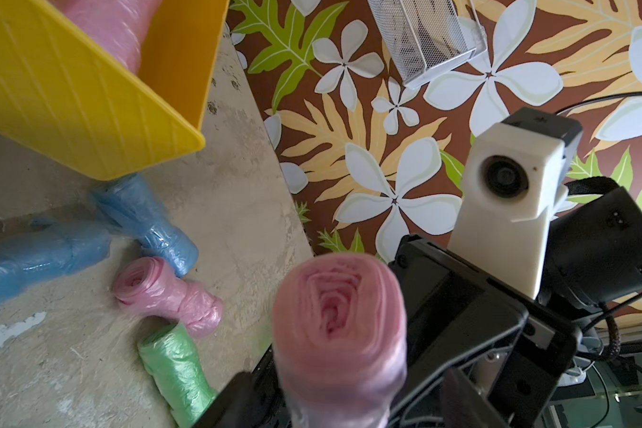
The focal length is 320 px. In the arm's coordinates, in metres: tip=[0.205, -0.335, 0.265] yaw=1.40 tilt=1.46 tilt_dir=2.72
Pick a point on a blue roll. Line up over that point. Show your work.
Blue roll: pixel (62, 245)
Where the gripper would land: left of the picture
Error right in the picture ≈ -0.022 m (measured in the arm's xy plane; from this camera angle, the point appears right of the landing spot)
Error up in the picture ≈ 0.114 m
Picture right, in the arm's axes = (cos(yaw), sin(yaw)) = (cos(1.40), sin(1.40)) = (0.170, 0.985)
Picture up, in the arm's axes = (-sin(yaw), cos(yaw)) = (-0.985, 0.170)
Move = error right · picture right + error up · picture up = -0.022 · (0.170, 0.985) + 0.114 · (-0.985, 0.170) = (-0.116, -0.002) m
Goal = tip + move = (0.205, -0.335) + (-0.116, -0.002) = (0.089, -0.337) m
Distance to move = √((-0.116)² + (-0.002)²) = 0.116 m
Already lined up (within 0.02 m)? 0.116 ≥ 0.02, so no
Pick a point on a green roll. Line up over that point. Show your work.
Green roll: pixel (167, 350)
Where the gripper would land: left of the picture
Error right in the picture ≈ 0.093 m
Error up in the picture ≈ 0.093 m
Picture right, in the arm's axes = (cos(yaw), sin(yaw)) = (cos(1.40), sin(1.40)) = (0.170, 0.985)
Picture up, in the arm's axes = (-sin(yaw), cos(yaw)) = (-0.985, 0.170)
Move = error right · picture right + error up · picture up = 0.093 · (0.170, 0.985) + 0.093 · (-0.985, 0.170) = (-0.076, 0.107) m
Goal = tip + move = (0.205, -0.335) + (-0.076, 0.107) = (0.129, -0.228) m
Distance to move = √((-0.076)² + 0.107²) = 0.131 m
Already lined up (within 0.02 m)? 0.131 ≥ 0.02, so no
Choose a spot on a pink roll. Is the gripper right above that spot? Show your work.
Pink roll: pixel (148, 289)
Where the gripper would land: left of the picture
Error right in the picture ≈ 0.048 m
Error up in the picture ≈ 0.123 m
Picture right, in the arm's axes = (cos(yaw), sin(yaw)) = (cos(1.40), sin(1.40)) = (0.170, 0.985)
Picture up, in the arm's axes = (-sin(yaw), cos(yaw)) = (-0.985, 0.170)
Move = error right · picture right + error up · picture up = 0.048 · (0.170, 0.985) + 0.123 · (-0.985, 0.170) = (-0.113, 0.068) m
Goal = tip + move = (0.205, -0.335) + (-0.113, 0.068) = (0.092, -0.267) m
Distance to move = √((-0.113)² + 0.068²) = 0.132 m
Lined up (within 0.02 m)? 0.132 ≥ 0.02, so no
